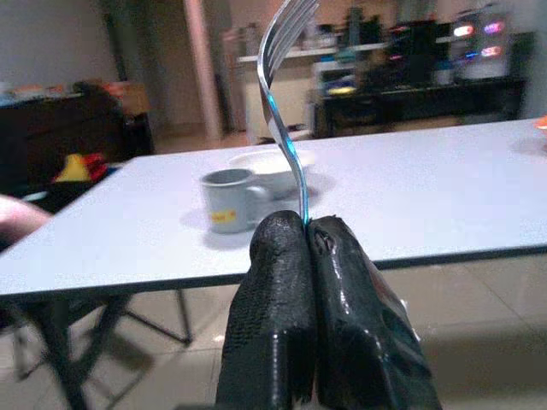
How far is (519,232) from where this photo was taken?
0.424 m

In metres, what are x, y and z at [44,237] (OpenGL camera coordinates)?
(-0.367, -0.051, -0.551)

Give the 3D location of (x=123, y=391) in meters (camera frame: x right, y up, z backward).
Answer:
(-0.455, -0.558, -1.037)

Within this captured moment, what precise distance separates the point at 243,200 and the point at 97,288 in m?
0.201

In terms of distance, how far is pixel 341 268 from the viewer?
2.63 inches

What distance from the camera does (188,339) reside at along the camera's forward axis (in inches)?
47.69

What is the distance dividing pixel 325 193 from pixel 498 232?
0.266m

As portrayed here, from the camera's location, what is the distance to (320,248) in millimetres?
74

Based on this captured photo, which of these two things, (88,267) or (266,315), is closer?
(266,315)

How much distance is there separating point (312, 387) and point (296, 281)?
18mm

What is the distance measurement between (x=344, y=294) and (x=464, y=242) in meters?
0.418

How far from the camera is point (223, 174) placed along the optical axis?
50.7cm

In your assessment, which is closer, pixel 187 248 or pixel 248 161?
pixel 187 248

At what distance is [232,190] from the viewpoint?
1.457 ft

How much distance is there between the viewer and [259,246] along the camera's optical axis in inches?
3.10

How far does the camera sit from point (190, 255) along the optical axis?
17.69 inches

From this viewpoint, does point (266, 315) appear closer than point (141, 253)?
Yes
